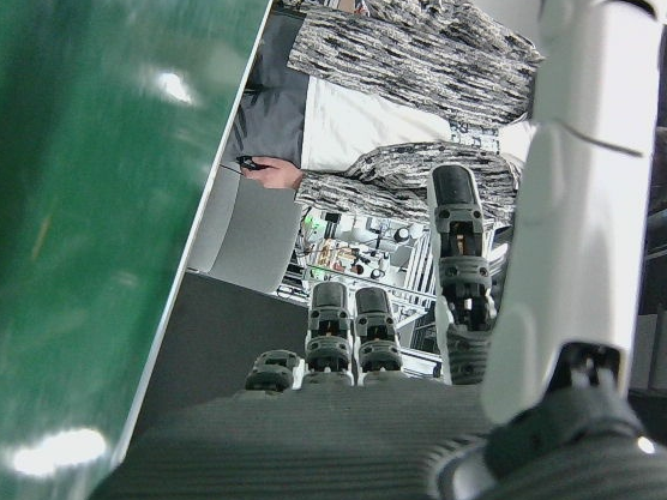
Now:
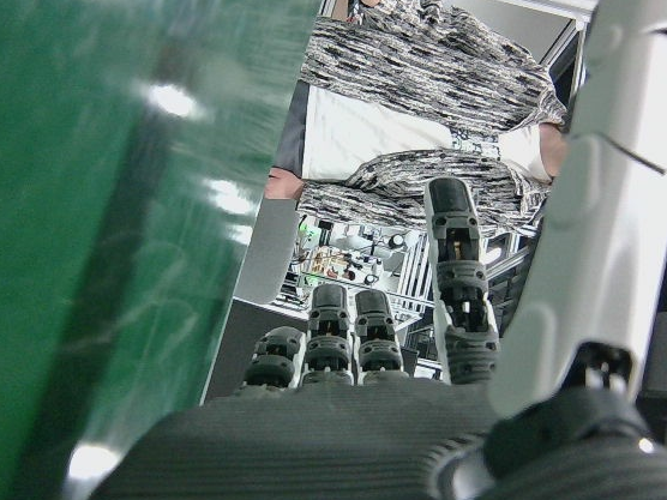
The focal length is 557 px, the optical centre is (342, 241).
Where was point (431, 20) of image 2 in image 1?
[432, 10]
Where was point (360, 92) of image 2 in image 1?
[360, 84]
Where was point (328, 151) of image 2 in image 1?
[327, 142]
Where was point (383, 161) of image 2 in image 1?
[381, 153]
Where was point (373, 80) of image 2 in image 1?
[373, 72]
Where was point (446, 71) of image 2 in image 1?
[447, 63]
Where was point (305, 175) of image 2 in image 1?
[304, 165]
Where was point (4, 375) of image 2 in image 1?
out of view
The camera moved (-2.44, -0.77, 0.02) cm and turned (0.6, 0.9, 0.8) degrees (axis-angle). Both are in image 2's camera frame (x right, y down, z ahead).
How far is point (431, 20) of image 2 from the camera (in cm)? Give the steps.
In image 1: (432, 10)
Lens distortion: small
With the camera's turn undone = (432, 10) rotated by (-0.6, -0.9, -0.8) degrees = (420, 16)
Shift in x = 420 - 431 = -11 px
Pixels from centre = 420 - 342 = 78 px
Depth = (focal length · move right - pixels from centre · move ahead) / shift = (557 · (-2.44) - 78 · 0.02) / (-11) = (-1359.08 - 1.56) / (-11) = -1360.64 / (-11) = 123.7 cm
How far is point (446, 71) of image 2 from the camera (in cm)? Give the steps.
In image 1: (447, 63)
Lens distortion: small
With the camera's turn undone = (447, 63) rotated by (-0.6, -0.9, -0.8) degrees = (435, 69)
Shift in x = 435 - 446 = -11 px
Pixels from centre = 435 - 342 = 93 px
Depth = (focal length · move right - pixels from centre · move ahead) / shift = (557 · (-2.44) - 93 · 0.02) / (-11) = (-1359.08 - 1.86) / (-11) = -1360.94 / (-11) = 123.7 cm
